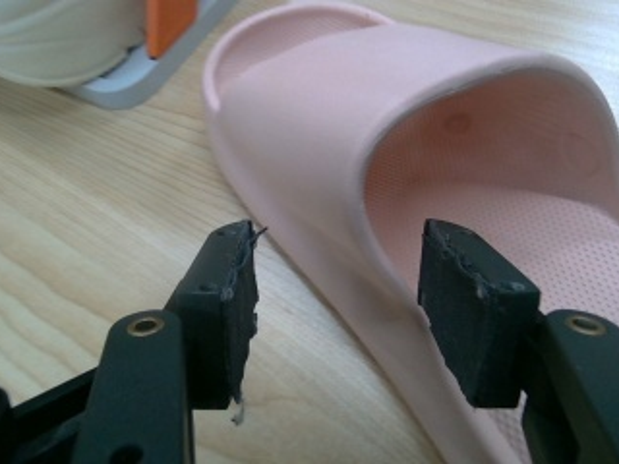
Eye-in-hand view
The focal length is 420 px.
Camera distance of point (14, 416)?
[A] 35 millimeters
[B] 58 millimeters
B
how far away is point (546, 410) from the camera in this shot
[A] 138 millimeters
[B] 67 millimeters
B
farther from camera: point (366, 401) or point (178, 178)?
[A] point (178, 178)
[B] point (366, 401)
A
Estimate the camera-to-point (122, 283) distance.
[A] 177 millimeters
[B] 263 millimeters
A
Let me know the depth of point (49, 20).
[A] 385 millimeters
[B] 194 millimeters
B
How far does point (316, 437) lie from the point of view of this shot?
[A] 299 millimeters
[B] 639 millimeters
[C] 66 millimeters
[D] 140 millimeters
D
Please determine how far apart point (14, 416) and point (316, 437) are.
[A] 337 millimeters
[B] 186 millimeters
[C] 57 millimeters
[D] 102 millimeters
D
